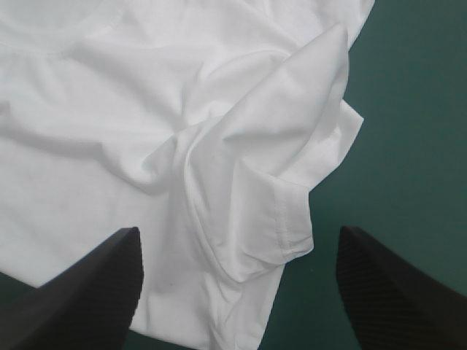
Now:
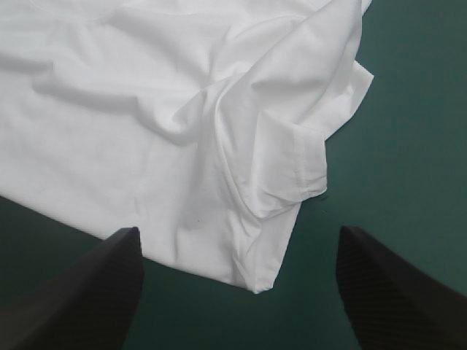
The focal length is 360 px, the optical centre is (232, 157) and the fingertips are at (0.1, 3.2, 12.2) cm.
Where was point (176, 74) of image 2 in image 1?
[146, 114]
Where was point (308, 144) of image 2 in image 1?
[290, 202]
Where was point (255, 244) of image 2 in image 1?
[234, 310]
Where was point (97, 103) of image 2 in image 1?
[59, 147]
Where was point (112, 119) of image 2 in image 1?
[75, 165]
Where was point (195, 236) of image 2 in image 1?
[169, 300]
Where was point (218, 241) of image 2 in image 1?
[194, 306]
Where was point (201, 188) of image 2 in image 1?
[172, 249]
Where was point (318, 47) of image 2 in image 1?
[298, 93]
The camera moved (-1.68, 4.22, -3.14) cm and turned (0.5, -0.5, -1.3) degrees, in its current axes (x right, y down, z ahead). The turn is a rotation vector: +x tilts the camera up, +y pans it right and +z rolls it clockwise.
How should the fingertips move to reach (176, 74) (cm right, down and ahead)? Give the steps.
Same point in image 1: (146, 114)
Lens distortion: small
With the camera's turn undone = (146, 114) rotated by (-0.5, 0.5, 1.3) degrees = (150, 115)
Parallax in y = 115 − 74 = 41 px
Pixels from centre = 115 − 157 = -42 px
Depth = (focal length × move down − pixels from centre × move ahead) ÷ parallax = (360 × 4.22 − (-42) × (-3.14)) ÷ 41 = (1519.2 − 131.88) ÷ 41 = 1387.32 ÷ 41 = 33.8 cm
Right of the camera = (x − centre x) × depth ÷ focal length = (176 − 232) × 33.8 ÷ 360 = -5.3 cm
Down from the camera = (y − centre y) × depth ÷ focal length = (74 − 157) × 33.8 ÷ 360 = -7.8 cm
Offset = (right, down, depth) − fingertips = (-5.3, -7.8, 33.8) − (0.1, 3.2, 12.2) = (-5.4, -11.0, 21.6) cm
Between the fingers? no
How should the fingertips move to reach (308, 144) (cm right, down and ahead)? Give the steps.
Same point in image 1: (290, 202)
Lens distortion: small
With the camera's turn undone = (290, 202) rotated by (-0.5, 0.5, 1.3) degrees = (292, 207)
Parallax in y = 207 − 144 = 63 px
Pixels from centre = 207 − 157 = 50 px
Depth = (focal length × move down − pixels from centre × move ahead) ÷ parallax = (360 × 4.22 − 50 × (-3.14)) ÷ 63 = (1519.2 − (-157)) ÷ 63 = 1676.2 ÷ 63 = 26.6 cm
Right of the camera = (x − centre x) × depth ÷ focal length = (308 − 232) × 26.6 ÷ 360 = 5.6 cm
Down from the camera = (y − centre y) × depth ÷ focal length = (144 − 157) × 26.6 ÷ 360 = -1.0 cm
Offset = (right, down, depth) − fingertips = (5.6, -1.0, 26.6) − (0.1, 3.2, 12.2) = (5.5, -4.2, 14.4) cm
Between the fingers? no
